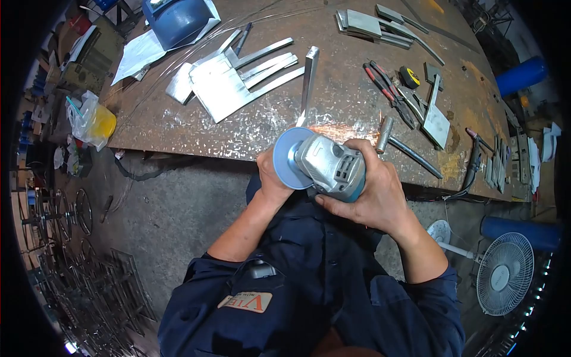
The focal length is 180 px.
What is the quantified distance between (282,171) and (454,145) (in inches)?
20.51

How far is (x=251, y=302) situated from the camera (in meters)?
0.203

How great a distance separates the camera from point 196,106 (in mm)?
373

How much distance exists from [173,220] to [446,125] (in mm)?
1451

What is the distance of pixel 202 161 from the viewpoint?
100.3cm

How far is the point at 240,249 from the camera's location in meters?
0.336

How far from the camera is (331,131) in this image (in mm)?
373

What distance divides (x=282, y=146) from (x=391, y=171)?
15.5cm

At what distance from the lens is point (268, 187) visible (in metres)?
0.323

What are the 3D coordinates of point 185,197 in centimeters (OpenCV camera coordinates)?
(-65.9, 12.2, 101.4)

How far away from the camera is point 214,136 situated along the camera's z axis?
0.374m

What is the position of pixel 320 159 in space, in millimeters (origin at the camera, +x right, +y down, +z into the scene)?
(38, -23, 223)

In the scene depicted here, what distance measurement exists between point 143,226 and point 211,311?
1311mm

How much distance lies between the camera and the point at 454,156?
370 millimetres

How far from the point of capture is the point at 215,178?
3.366 ft

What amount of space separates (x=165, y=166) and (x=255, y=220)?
974 mm

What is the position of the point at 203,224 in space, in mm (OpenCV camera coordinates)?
(-538, 292, 1029)

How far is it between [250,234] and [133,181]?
133.3 centimetres
